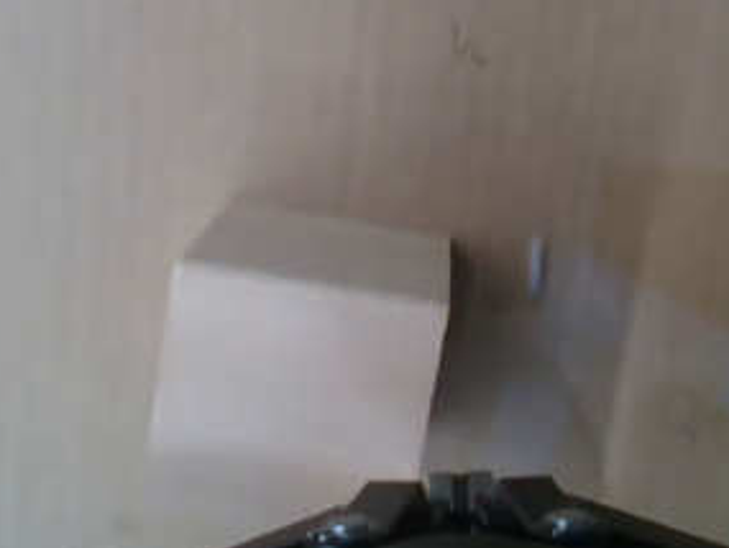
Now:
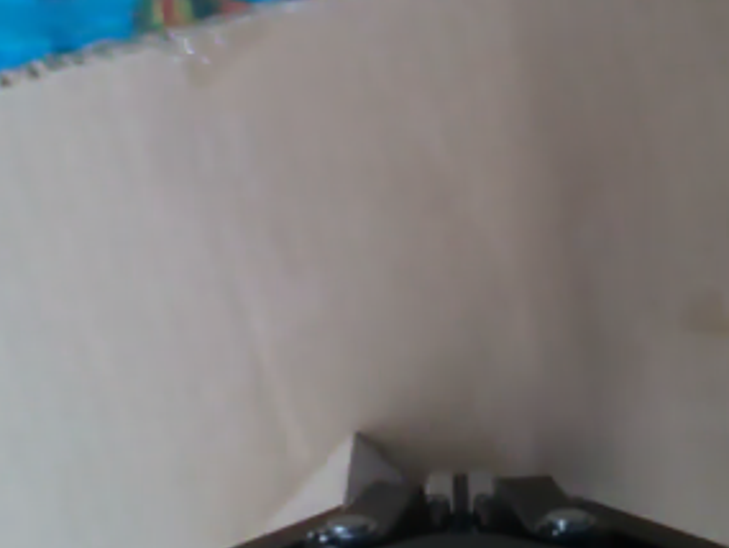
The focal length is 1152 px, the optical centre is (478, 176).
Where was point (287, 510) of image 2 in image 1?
out of view
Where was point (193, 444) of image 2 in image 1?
out of view
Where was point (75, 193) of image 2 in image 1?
out of view
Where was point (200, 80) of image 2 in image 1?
out of view
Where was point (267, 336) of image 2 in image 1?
out of view
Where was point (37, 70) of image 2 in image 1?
out of view
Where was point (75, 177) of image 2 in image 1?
out of view
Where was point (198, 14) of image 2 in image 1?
out of view
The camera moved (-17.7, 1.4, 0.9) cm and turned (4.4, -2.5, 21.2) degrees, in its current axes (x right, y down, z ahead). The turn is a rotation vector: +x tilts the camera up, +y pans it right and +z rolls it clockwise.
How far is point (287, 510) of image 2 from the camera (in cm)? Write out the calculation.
Match in image 1: out of view, so can't triangulate
Depth by eye ≈ 29.3 cm
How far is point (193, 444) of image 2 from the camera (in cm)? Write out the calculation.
Match in image 1: out of view, so can't triangulate
Depth by eye ≈ 29.1 cm
